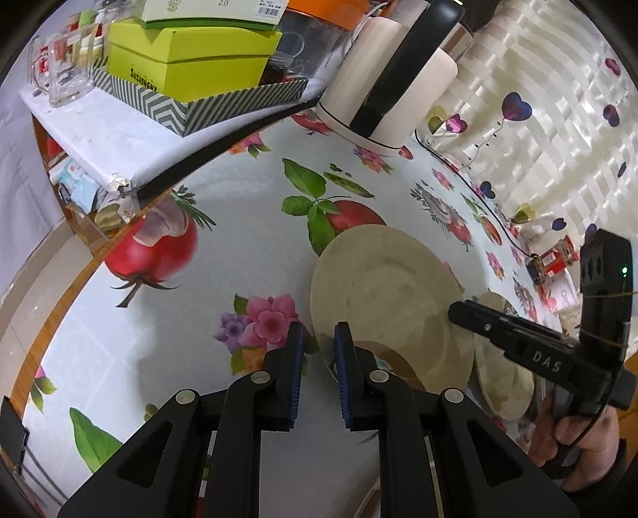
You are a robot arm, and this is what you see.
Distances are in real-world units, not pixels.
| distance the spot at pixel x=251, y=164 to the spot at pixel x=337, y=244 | 105 mm |
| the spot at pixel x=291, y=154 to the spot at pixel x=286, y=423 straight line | 226 mm |
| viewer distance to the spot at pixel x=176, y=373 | 102 mm |
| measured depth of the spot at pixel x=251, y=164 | 192 mm |
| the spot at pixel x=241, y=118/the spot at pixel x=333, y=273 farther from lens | The spot at pixel x=241, y=118 |
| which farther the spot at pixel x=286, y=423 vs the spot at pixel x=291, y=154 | The spot at pixel x=291, y=154 |
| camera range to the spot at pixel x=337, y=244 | 163 mm |
